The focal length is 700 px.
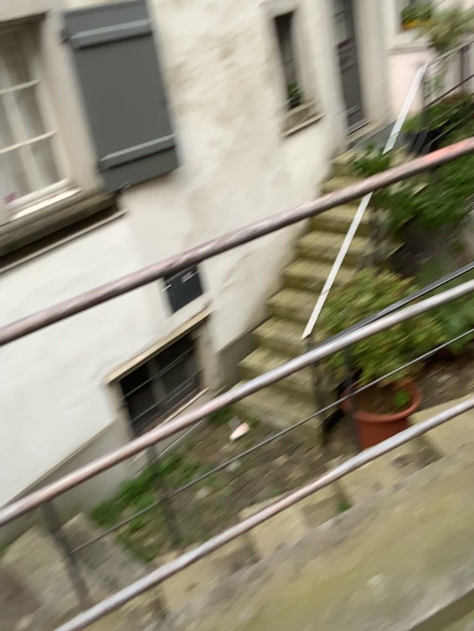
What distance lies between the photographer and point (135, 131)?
493cm

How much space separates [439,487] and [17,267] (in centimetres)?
336

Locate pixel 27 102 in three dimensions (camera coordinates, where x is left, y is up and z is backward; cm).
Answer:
(140, 142, -463)

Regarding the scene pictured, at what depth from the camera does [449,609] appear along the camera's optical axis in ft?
5.39

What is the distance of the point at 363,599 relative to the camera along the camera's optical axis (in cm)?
167

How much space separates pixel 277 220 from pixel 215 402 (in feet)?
1.27

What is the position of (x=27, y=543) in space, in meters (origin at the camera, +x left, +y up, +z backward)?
(1.35, -1.46, -4.62)

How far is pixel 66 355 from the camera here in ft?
16.1

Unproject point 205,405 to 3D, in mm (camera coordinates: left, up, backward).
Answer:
(64, -182, -1435)

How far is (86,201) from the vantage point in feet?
15.5

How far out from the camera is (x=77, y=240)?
478cm

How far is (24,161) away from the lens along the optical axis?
4714 mm

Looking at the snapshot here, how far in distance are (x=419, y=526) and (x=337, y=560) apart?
23 cm

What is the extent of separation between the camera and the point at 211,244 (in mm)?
1390

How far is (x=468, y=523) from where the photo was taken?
1.78 metres

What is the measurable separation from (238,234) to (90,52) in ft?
11.7
